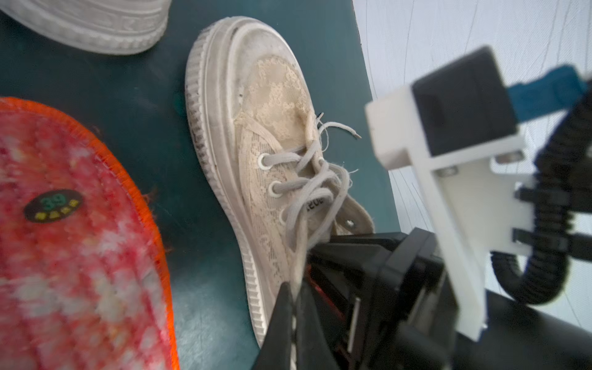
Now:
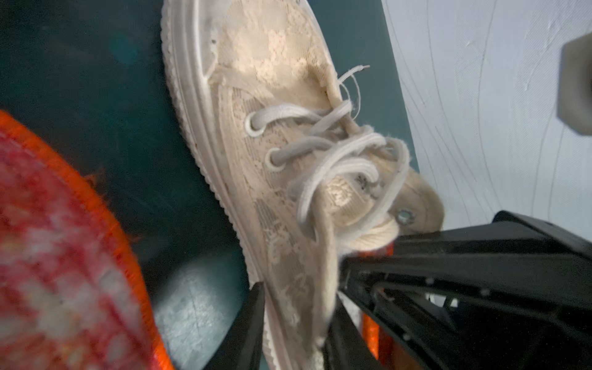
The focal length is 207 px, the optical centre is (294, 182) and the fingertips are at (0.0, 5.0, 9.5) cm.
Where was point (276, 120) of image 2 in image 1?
[281, 163]
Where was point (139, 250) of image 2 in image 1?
[170, 259]
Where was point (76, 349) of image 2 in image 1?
[120, 333]
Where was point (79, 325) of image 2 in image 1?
[125, 313]
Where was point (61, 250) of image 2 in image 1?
[121, 250]
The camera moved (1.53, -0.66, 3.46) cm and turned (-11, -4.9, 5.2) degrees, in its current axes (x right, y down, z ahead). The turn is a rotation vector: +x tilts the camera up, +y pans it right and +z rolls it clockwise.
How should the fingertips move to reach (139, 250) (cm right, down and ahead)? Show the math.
Match in image 1: (170, 259)
Lens distortion: small
Corrected for the turn = (170, 259) rotated by (11, 4.9, -5.2) degrees = (204, 223)
Parallax in x = 204 - 139 = 65 px
Pixels from centre = 204 - 294 = -90 px
Depth = (focal length * move right - pixels from centre * move ahead) / parallax = (207 * 1.53 - (-90) * 3.46) / 65 = (316.71 - (-311.4)) / 65 = 628.11 / 65 = 9.7 cm
Right of the camera ~ -7.2 cm
Down from the camera ~ 3.0 cm
From the fingertips = (right, down, depth) - fingertips = (-7.2, 3.0, 9.7) - (0.0, 5.0, 9.5) = (-7.2, -2.0, 0.2) cm
Would the fingertips close on that exact spot? no
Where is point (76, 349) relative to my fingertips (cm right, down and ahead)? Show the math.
Match in image 1: (120, 333)
Lens distortion: small
Corrected for the turn = (120, 333) rotated by (11, 4.9, -5.2) degrees = (175, 284)
Parallax in x = 175 - 76 = 99 px
Pixels from centre = 175 - 294 = -119 px
Depth = (focal length * move right - pixels from centre * move ahead) / parallax = (207 * 1.53 - (-119) * 3.46) / 99 = (316.71 - (-411.74)) / 99 = 728.45 / 99 = 7.4 cm
Right of the camera ~ -7.8 cm
Down from the camera ~ 5.6 cm
From the fingertips = (right, down, depth) - fingertips = (-7.8, 5.6, 7.4) - (0.0, 5.0, 9.5) = (-7.8, 0.6, -2.1) cm
Would the fingertips close on that exact spot? no
